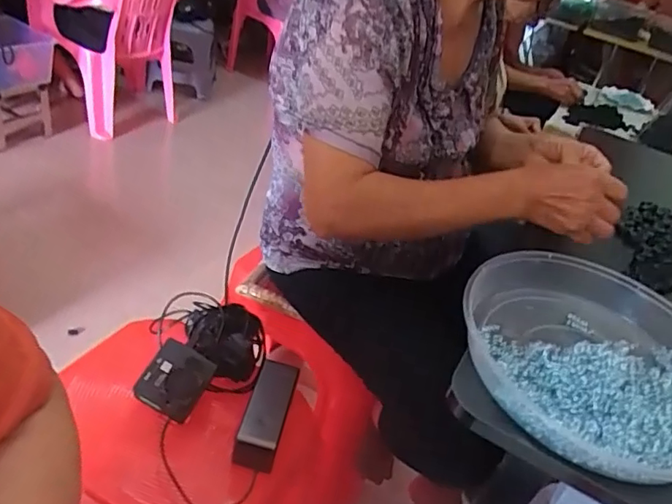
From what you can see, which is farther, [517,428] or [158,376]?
[158,376]

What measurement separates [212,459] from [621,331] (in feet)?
1.551

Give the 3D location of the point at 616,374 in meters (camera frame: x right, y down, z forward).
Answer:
(0.216, 0.094, 0.431)

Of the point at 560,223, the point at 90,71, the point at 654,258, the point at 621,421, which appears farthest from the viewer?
the point at 90,71

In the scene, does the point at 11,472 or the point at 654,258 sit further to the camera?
the point at 654,258

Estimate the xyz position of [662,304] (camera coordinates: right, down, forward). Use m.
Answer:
(0.317, 0.051, 0.543)

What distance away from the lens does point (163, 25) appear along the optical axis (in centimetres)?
257.6

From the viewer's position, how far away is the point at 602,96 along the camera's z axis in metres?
2.536

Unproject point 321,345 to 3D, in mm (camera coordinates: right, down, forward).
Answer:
(-23, 151, 907)

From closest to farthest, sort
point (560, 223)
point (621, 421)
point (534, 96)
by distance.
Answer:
point (621, 421) < point (560, 223) < point (534, 96)

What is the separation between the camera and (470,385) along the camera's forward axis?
451 millimetres

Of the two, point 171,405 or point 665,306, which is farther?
point 171,405

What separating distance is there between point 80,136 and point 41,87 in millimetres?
263

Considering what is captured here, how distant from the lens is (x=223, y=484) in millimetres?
641

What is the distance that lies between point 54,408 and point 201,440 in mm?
328

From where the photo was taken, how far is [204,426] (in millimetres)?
703

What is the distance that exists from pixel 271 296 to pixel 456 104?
0.403 m

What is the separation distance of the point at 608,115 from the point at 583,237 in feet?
6.302

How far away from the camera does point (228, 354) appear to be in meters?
0.747

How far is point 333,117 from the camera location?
0.623m

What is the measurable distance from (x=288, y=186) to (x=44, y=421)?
51.5 centimetres

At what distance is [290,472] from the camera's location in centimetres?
68.2

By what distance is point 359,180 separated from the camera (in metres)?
0.606
